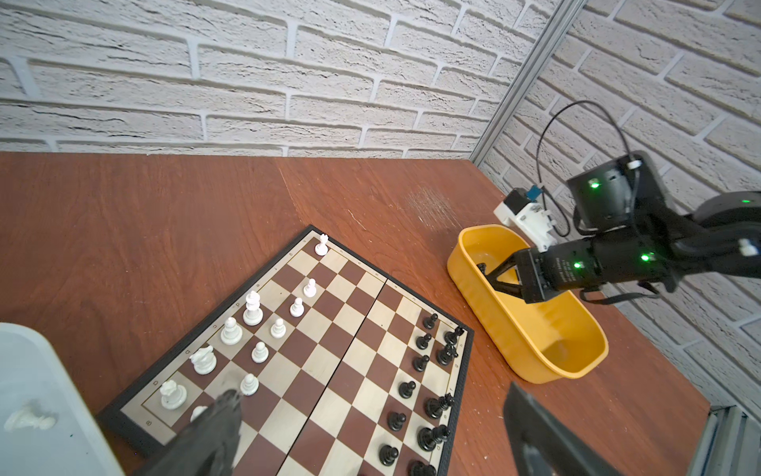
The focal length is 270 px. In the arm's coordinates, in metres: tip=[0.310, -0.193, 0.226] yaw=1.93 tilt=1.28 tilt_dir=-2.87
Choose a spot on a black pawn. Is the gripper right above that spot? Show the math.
Black pawn: at (389, 453)
Where the gripper would land: below the picture
Error right in the picture ~ 0.073 m
Error up in the picture ~ 0.023 m
Picture right, in the arm's axes = (cos(yaw), sin(yaw)) = (cos(1.93), sin(1.93)) = (-0.352, 0.936)
Picture up, in the arm's axes = (-sin(yaw), cos(yaw)) = (-0.936, -0.352)
Move = error right * picture right + error up * picture up = 0.073 * (-0.352, 0.936) + 0.023 * (-0.936, -0.352) = (-0.047, 0.060) m
Goal = tip + move = (0.310, -0.193) + (-0.047, 0.060) = (0.263, -0.133) m
Length of the move = sqrt((-0.047)**2 + 0.060**2) = 0.076 m
Lined up (within 0.02 m)? 0.076 >= 0.02, so no
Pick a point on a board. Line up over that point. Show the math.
Board: at (331, 374)
Where the gripper would land: below the picture
Error right in the picture ~ 0.012 m
Error up in the picture ~ 0.088 m
Picture right, in the arm's axes = (cos(yaw), sin(yaw)) = (cos(1.93), sin(1.93)) = (-0.352, 0.936)
Picture up, in the arm's axes = (-sin(yaw), cos(yaw)) = (-0.936, -0.352)
Move = error right * picture right + error up * picture up = 0.012 * (-0.352, 0.936) + 0.088 * (-0.936, -0.352) = (-0.087, -0.020) m
Goal = tip + move = (0.310, -0.193) + (-0.087, -0.020) = (0.223, -0.213) m
Length of the move = sqrt((-0.087)**2 + (-0.020)**2) = 0.089 m
Lined up to begin with (within 0.02 m)? 0.089 >= 0.02, so no
